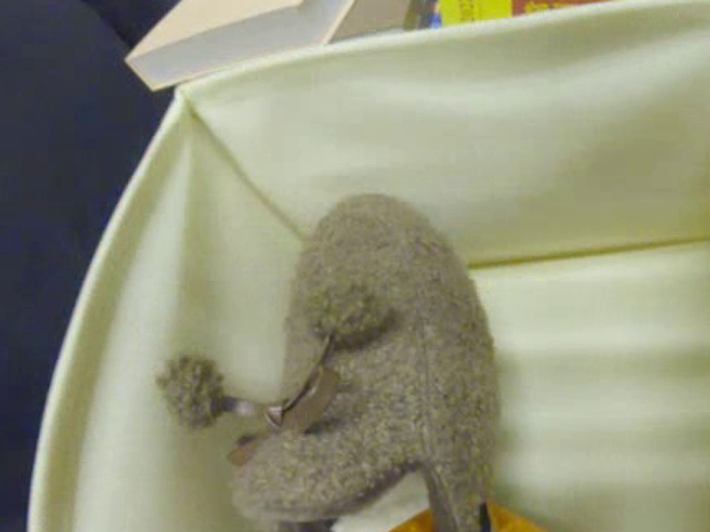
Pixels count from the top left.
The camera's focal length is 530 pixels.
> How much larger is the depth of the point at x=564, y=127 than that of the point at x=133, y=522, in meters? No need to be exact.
0.03 m.
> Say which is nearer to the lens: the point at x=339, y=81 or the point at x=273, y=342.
The point at x=339, y=81.
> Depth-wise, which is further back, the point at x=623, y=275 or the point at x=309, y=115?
The point at x=623, y=275.
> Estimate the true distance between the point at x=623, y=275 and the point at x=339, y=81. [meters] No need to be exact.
0.15 m.
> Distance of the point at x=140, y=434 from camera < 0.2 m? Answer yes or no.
Yes.
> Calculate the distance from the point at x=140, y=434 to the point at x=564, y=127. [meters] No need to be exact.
0.16 m.
